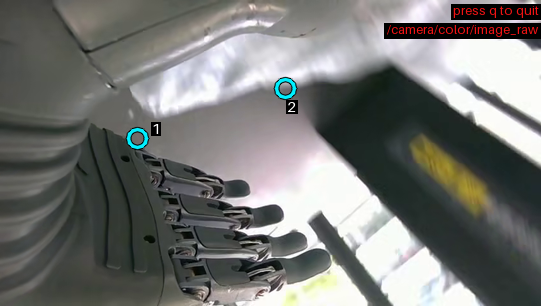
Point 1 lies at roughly 0.250 m from the camera.
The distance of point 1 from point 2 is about 0.165 m.
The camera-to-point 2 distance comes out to 0.314 m.
